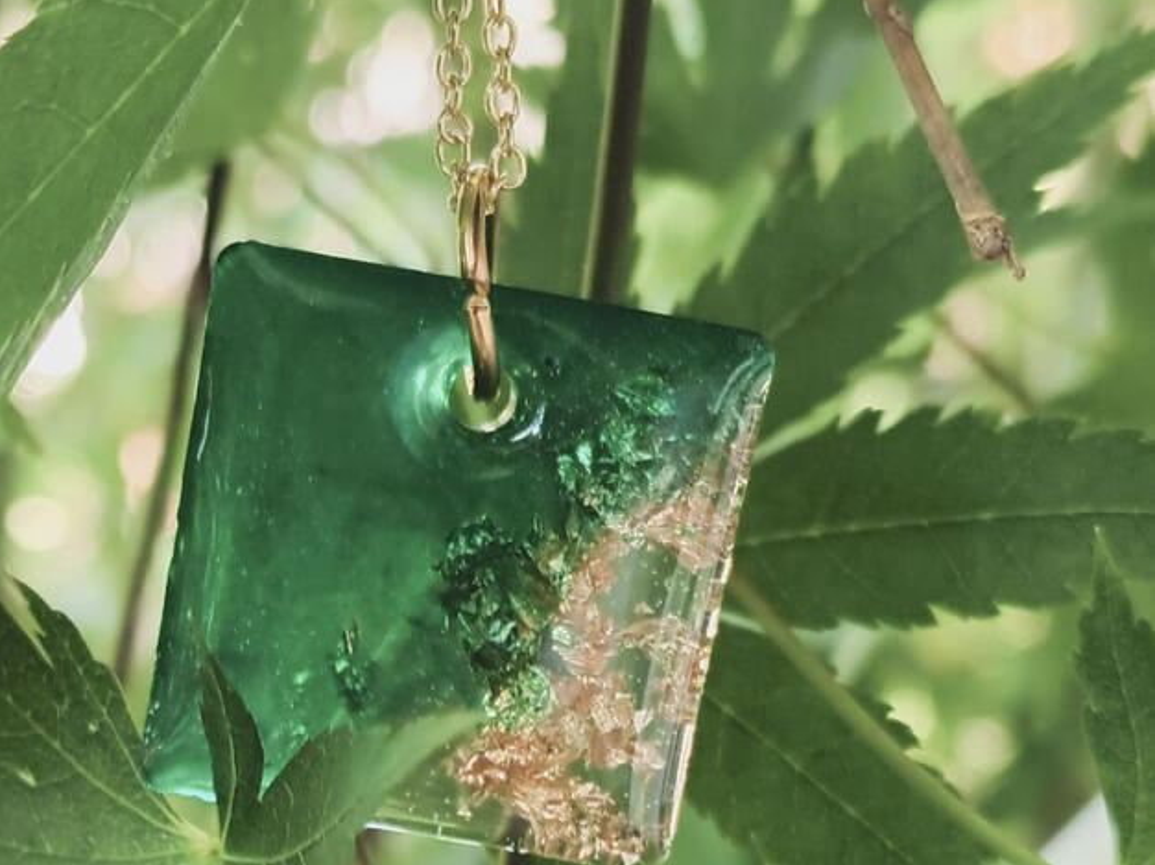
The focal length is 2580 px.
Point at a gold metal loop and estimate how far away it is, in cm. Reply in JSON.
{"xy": [480, 281], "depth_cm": 11.5}
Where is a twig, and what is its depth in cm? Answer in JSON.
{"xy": [174, 419], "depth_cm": 14.7}
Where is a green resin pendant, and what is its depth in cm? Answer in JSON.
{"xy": [460, 546], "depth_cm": 11.6}
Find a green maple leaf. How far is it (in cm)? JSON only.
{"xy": [810, 773], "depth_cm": 12.7}
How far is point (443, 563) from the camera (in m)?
0.116
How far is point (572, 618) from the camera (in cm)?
11.6
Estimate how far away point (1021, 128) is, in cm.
13.0
